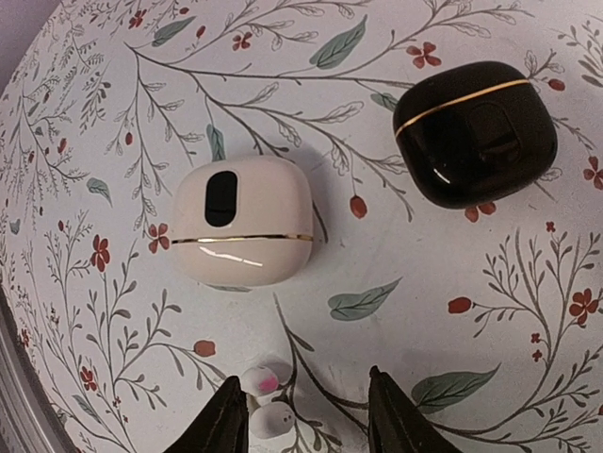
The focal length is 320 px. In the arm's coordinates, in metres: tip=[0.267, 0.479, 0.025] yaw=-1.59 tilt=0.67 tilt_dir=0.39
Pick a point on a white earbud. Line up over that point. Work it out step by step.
White earbud: at (273, 420)
Where the gripper would land: (319, 375)
Error right in the picture ≈ -0.016 m
Error up in the picture ≈ -0.017 m
Picture right, in the arm's axes = (cos(yaw), sin(yaw)) = (cos(-1.59), sin(-1.59)) = (-0.019, -1.000)
Picture up, in the arm's axes = (-sin(yaw), cos(yaw)) = (1.000, -0.019)
Move = error right · picture right + error up · picture up = -0.016 · (-0.019, -1.000) + (-0.017) · (1.000, -0.019) = (-0.017, 0.016) m
Goal = tip + move = (0.267, 0.479) + (-0.017, 0.016) = (0.250, 0.495) m
Distance to move = √((-0.017)² + 0.016²) = 0.023 m
Lined up before the move (within 0.02 m)? 0.023 ≥ 0.02, so no
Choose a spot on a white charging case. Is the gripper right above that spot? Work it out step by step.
White charging case: at (241, 226)
Where the gripper would land: (319, 375)
Error right in the picture ≈ -0.017 m
Error up in the picture ≈ 0.053 m
Picture right, in the arm's axes = (cos(yaw), sin(yaw)) = (cos(-1.59), sin(-1.59)) = (-0.019, -1.000)
Picture up, in the arm's axes = (-sin(yaw), cos(yaw)) = (1.000, -0.019)
Move = error right · picture right + error up · picture up = -0.017 · (-0.019, -1.000) + 0.053 · (1.000, -0.019) = (0.053, 0.016) m
Goal = tip + move = (0.267, 0.479) + (0.053, 0.016) = (0.320, 0.495) m
Distance to move = √(0.053² + 0.016²) = 0.055 m
Lined up (within 0.02 m)? 0.055 ≥ 0.02, so no
